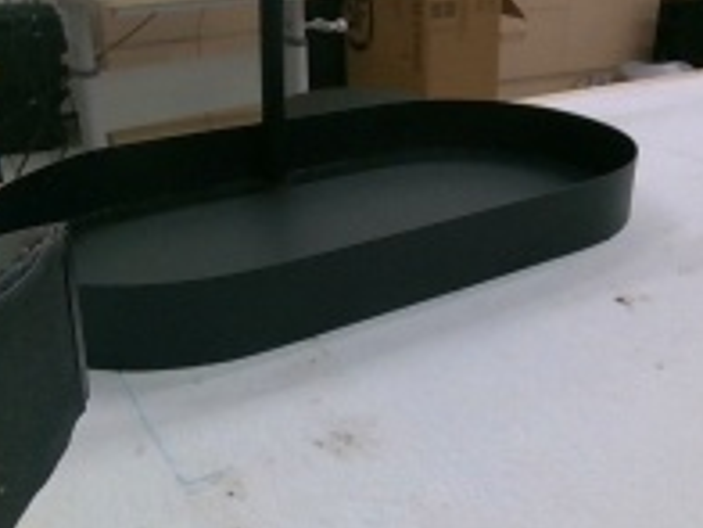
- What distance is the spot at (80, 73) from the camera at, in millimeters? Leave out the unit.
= 1712
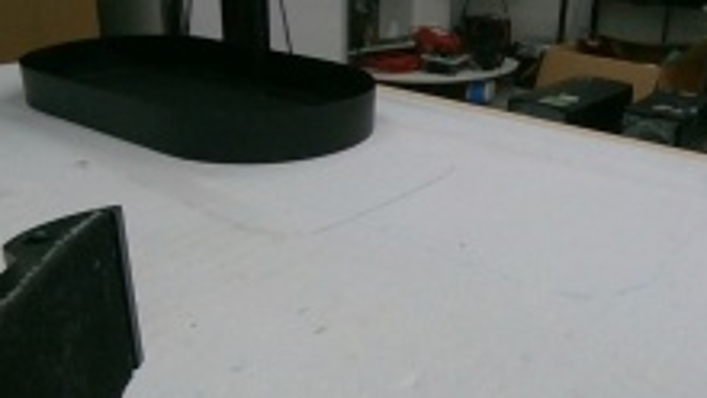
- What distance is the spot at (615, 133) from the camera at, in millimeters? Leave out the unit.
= 1817
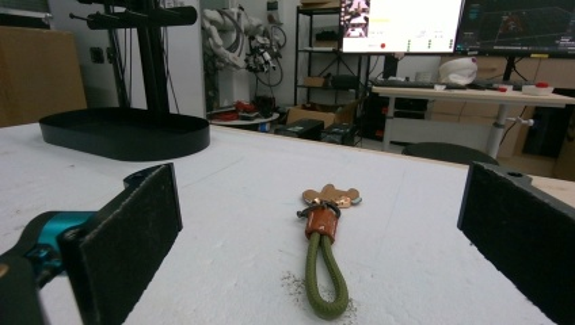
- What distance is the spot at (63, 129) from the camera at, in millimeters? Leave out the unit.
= 415
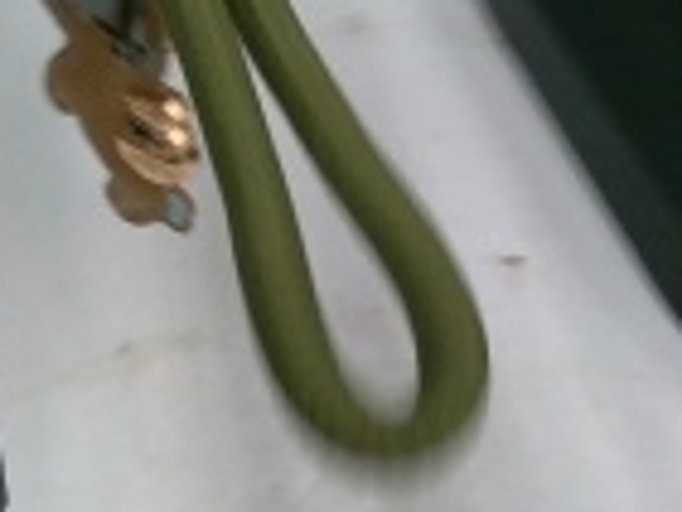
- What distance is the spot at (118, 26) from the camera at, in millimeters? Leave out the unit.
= 142
